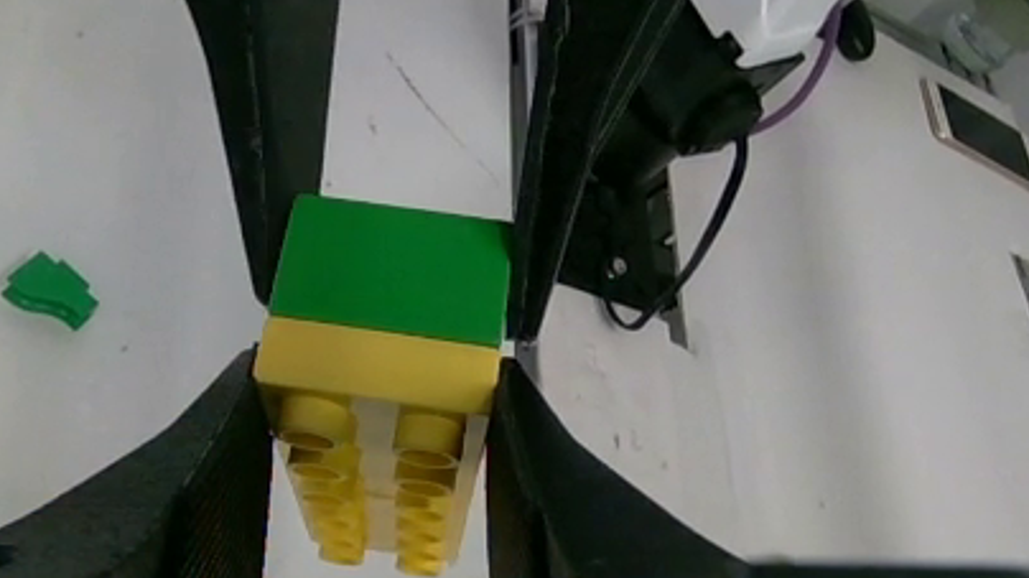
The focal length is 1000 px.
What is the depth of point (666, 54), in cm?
51.0
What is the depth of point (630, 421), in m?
0.533
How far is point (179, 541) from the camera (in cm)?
8.5
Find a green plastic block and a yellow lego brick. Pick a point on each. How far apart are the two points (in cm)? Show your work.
Green plastic block: pixel (365, 263), depth ≈ 13.6 cm
Yellow lego brick: pixel (309, 357), depth ≈ 12.9 cm
Difference in the image plane ≈ 1.4 cm
Depth difference = 13.6 - 12.9 = 0.7 cm
Distance = √(difference in the image plane² + depth difference²) = √(1.4² + 0.7²) = 1.6 cm
